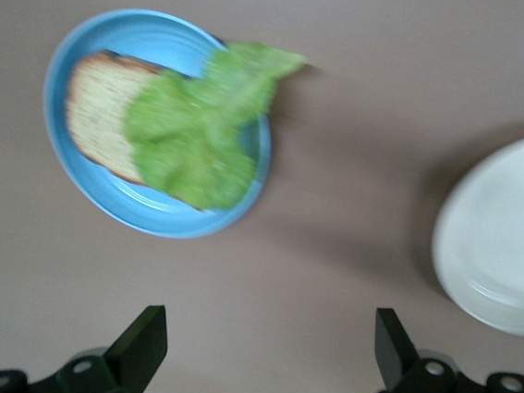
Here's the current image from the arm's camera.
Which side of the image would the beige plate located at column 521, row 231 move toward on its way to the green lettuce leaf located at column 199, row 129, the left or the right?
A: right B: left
B
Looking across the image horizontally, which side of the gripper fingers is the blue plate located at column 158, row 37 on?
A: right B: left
B
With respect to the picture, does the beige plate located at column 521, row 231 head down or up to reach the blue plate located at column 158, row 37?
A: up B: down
A
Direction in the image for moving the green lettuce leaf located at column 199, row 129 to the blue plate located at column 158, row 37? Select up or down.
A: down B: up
B
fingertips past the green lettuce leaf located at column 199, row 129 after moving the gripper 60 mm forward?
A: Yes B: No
B
